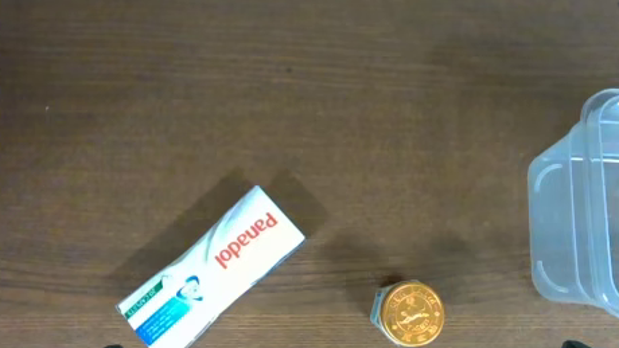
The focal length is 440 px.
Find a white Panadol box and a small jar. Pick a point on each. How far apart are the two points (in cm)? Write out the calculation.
White Panadol box: pixel (179, 300), depth ≈ 27.9 cm
Small jar: pixel (407, 315), depth ≈ 26.8 cm
Difference across the image ≈ 14.4 cm
Depth difference = 27.9 - 26.8 = 1.1 cm
Distance = √(difference across the image² + depth difference²) = √(14.4² + 1.1²) = 14.4 cm
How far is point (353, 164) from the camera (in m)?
0.34
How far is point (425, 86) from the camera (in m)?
0.35
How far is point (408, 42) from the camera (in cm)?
36.2
